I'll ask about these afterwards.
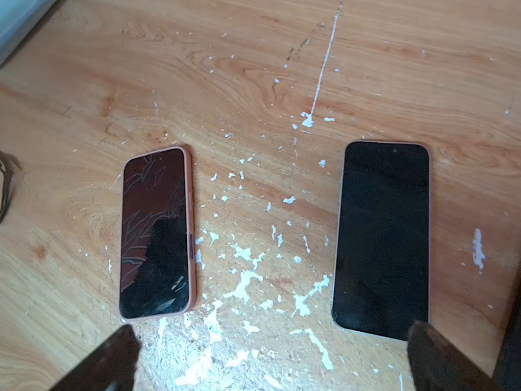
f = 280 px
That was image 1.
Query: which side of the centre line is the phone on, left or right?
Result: right
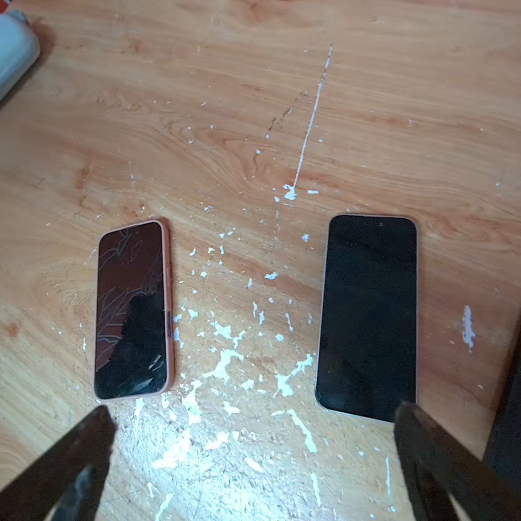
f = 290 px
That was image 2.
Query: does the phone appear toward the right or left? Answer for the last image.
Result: right
